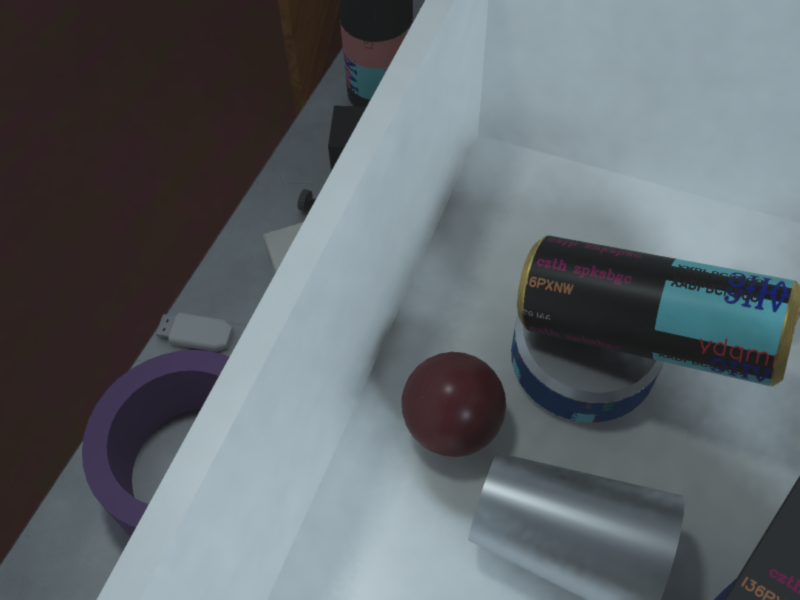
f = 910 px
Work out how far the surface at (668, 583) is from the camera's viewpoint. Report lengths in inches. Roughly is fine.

Estimated at 18 in.

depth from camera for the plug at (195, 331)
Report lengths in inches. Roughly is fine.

It's about 22 in away.

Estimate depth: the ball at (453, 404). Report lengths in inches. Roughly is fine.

Close to 18 in.

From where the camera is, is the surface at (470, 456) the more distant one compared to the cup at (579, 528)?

Yes.

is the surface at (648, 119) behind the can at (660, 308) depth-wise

Yes.

